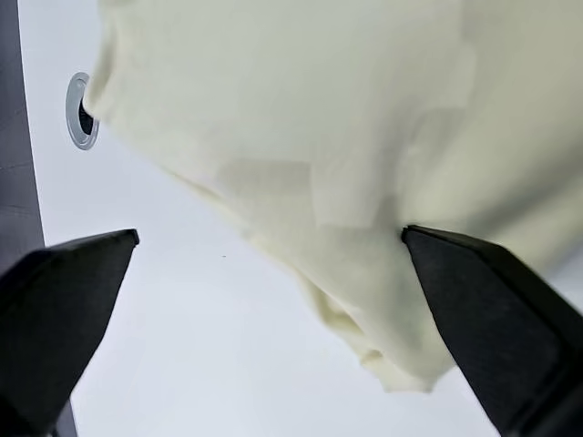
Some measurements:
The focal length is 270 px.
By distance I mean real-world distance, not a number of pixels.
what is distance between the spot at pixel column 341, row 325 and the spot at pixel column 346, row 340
7 mm
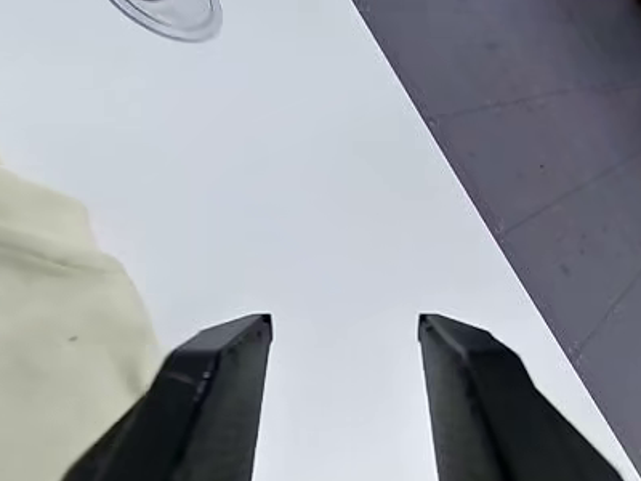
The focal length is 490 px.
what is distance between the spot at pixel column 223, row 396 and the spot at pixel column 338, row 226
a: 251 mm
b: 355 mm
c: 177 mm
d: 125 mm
c
